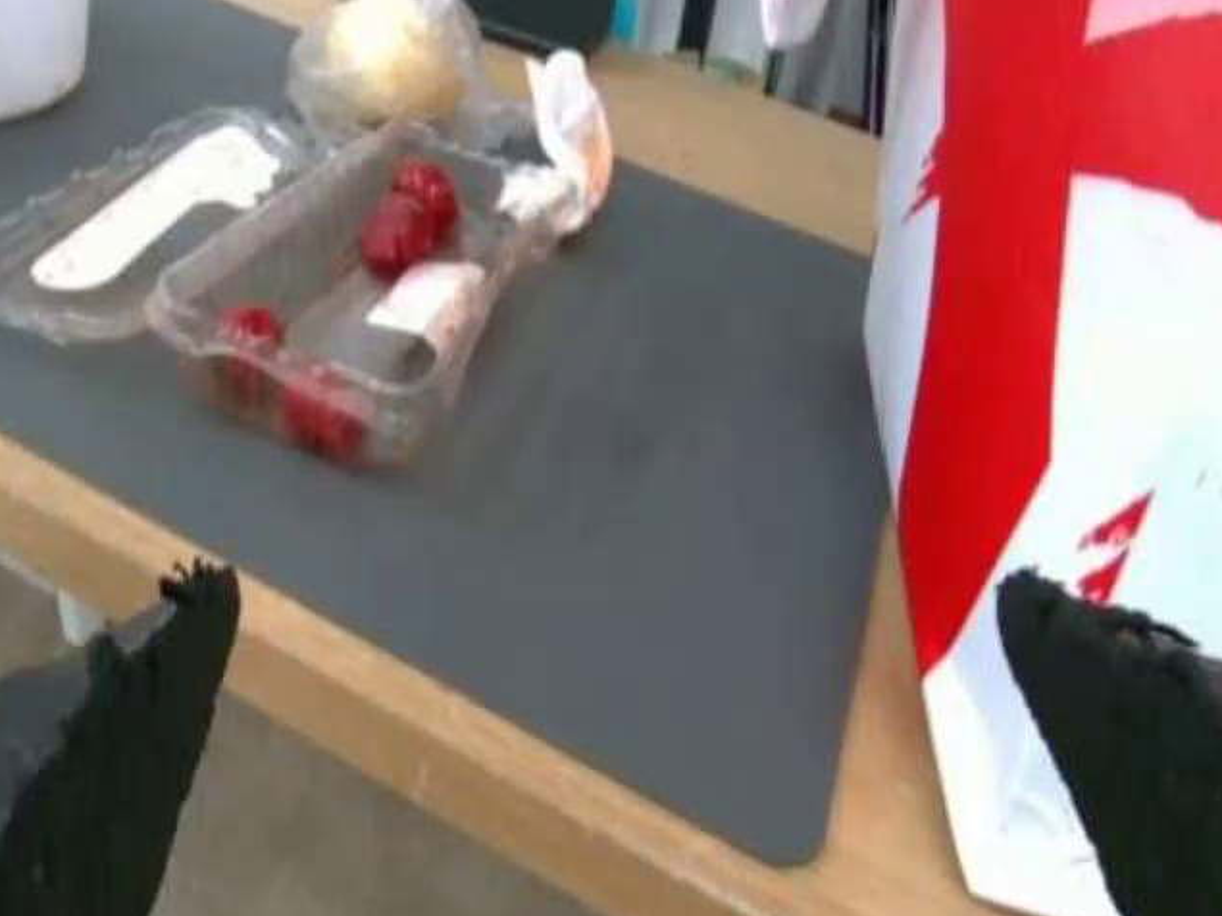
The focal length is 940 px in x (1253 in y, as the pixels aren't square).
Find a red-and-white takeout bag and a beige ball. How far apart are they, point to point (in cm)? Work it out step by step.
Red-and-white takeout bag: at (1201, 293), depth: about 18.6 cm
Beige ball: at (389, 39), depth: about 50.8 cm
Difference in the image plane: about 28.3 cm
Depth difference = 50.8 - 18.6 = 32.2 cm
Straight-line distance = sqrt(difference in the image plane^2 + depth difference^2) = sqrt(28.3^2 + 32.2^2) = 42.9 cm
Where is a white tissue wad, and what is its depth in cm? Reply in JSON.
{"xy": [570, 126], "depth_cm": 50.2}
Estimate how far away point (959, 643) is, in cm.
25.3
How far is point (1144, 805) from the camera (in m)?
0.098
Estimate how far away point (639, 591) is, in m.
0.317
